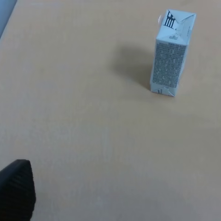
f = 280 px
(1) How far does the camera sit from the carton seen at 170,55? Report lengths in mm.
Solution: 366 mm.
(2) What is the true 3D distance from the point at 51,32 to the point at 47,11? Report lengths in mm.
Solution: 59 mm.
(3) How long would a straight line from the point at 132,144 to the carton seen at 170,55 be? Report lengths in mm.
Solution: 132 mm.
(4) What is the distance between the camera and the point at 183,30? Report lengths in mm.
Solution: 362 mm.
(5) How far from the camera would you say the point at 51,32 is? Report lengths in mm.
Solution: 526 mm.
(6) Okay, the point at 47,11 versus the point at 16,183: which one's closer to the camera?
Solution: The point at 16,183.
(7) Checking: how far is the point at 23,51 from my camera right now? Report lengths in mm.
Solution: 504 mm.
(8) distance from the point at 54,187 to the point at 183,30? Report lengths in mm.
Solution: 263 mm.
